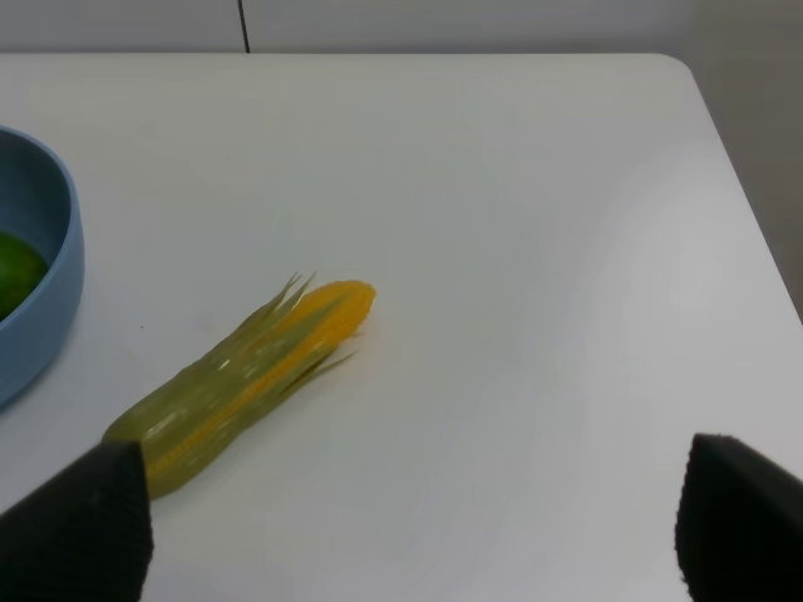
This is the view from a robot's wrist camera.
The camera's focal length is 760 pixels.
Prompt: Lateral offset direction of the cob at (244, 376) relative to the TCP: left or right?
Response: left

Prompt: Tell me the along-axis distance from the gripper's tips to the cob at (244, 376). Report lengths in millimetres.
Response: around 270 mm

